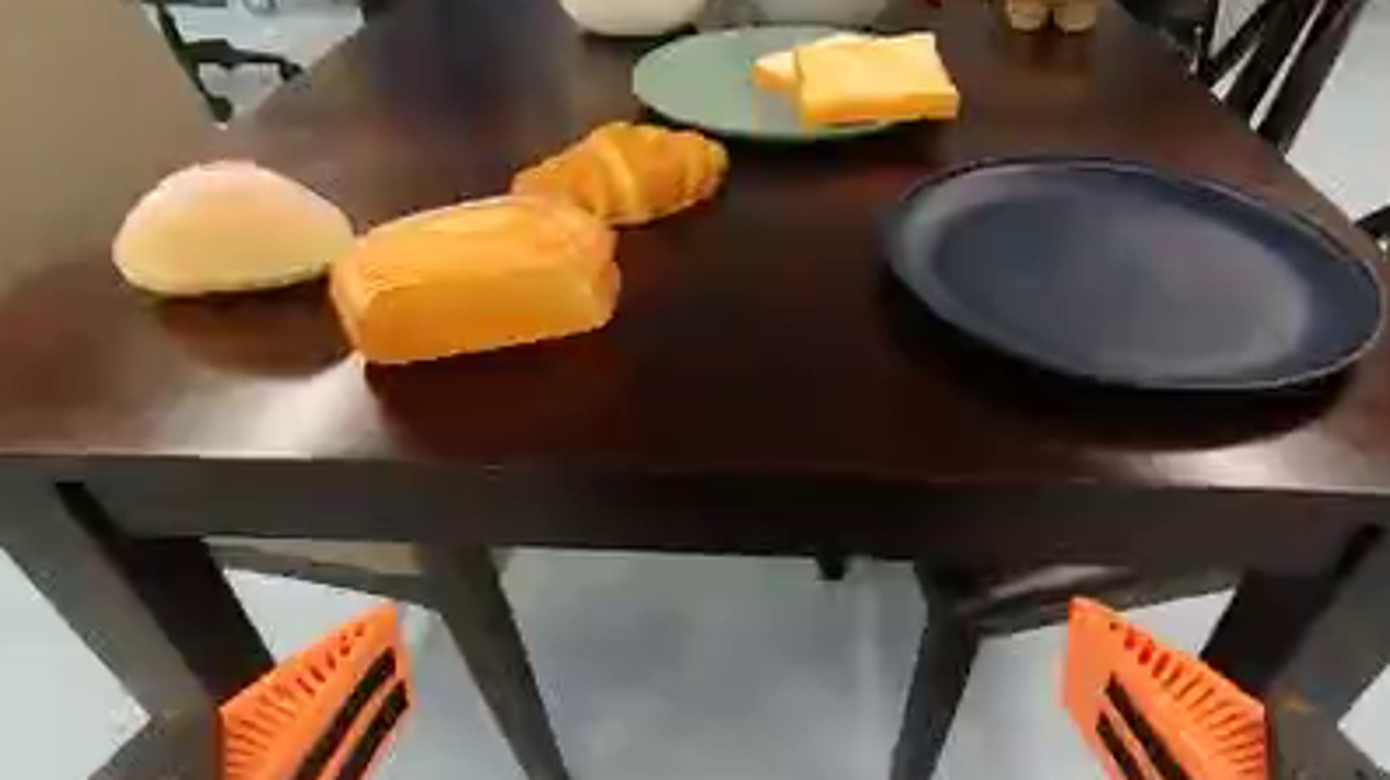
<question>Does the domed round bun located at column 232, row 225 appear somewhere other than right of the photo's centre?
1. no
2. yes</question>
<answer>2</answer>
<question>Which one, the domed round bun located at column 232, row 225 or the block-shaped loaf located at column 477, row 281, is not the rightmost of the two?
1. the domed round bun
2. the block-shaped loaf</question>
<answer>1</answer>
